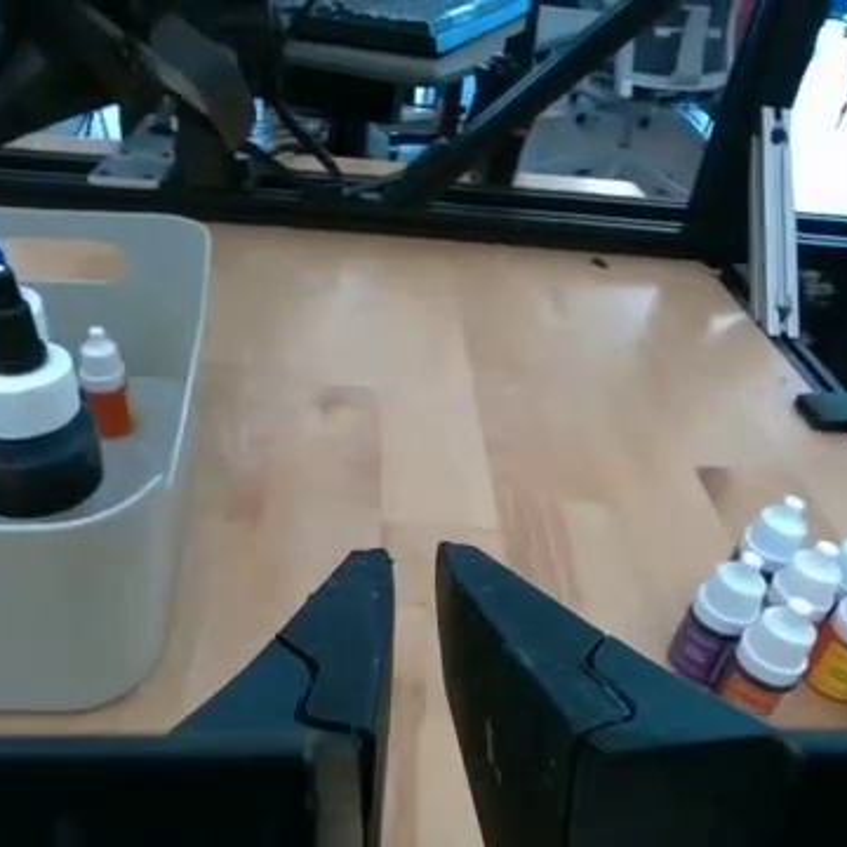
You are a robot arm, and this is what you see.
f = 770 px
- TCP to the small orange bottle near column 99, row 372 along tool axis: 7.5 inches.
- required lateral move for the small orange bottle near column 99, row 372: Left.
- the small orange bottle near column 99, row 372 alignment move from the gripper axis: 4.1 inches left and 1.0 inches down.
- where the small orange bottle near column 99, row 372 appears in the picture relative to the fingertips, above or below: Above.
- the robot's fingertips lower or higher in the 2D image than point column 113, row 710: Higher.
